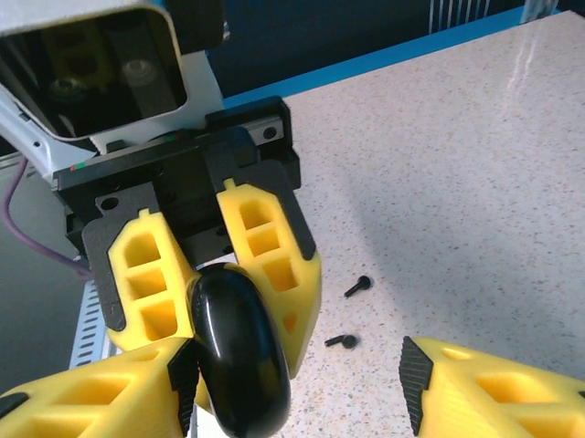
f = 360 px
Am I to the right of the black charging case seen at (239, 350), meaning I should slide left? Answer: Yes
